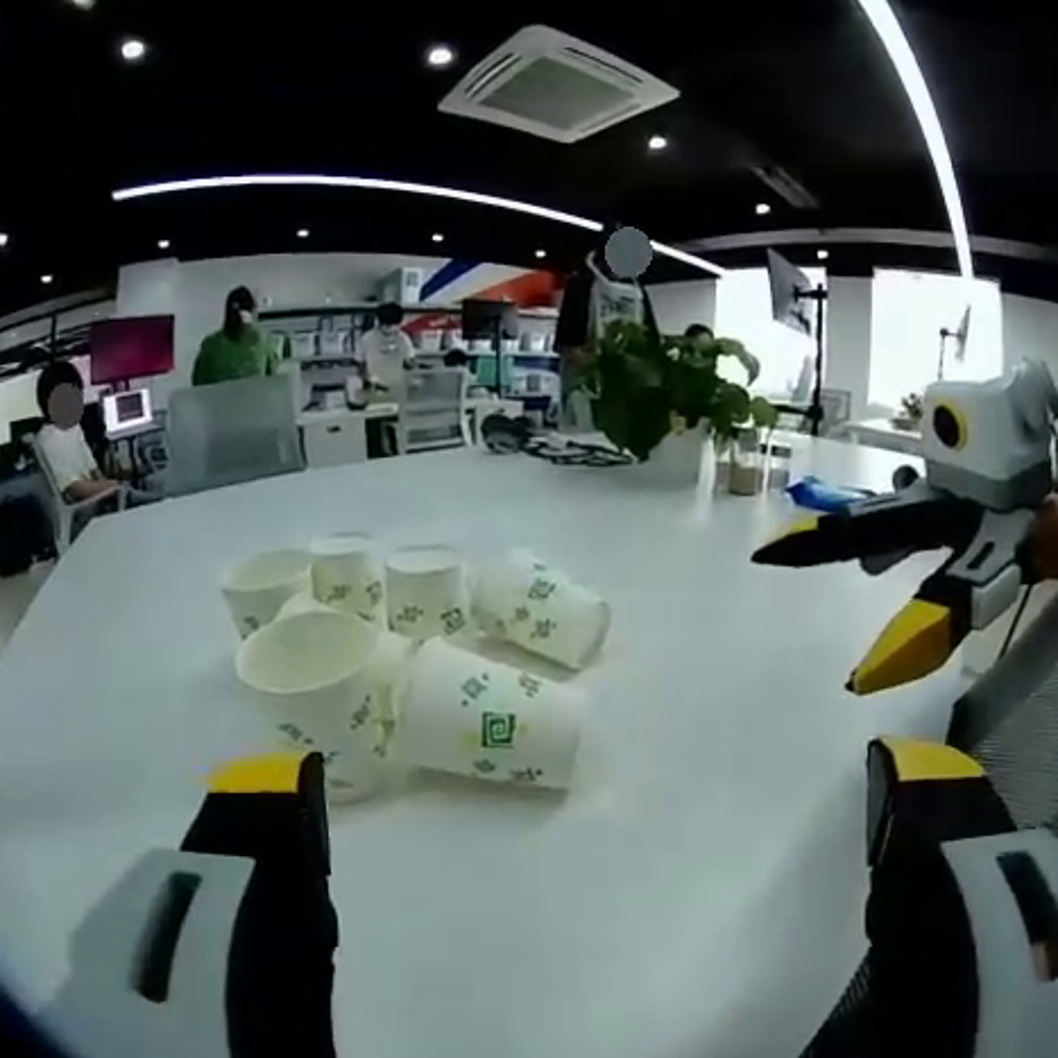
The overall length of the white paper cup at pixel <533, 608> works out to 10 cm.
Edge to edge, the white paper cup at pixel <533, 608> spans 6 cm.
The camera depth at the white paper cup at pixel <533, 608> is 32 cm.
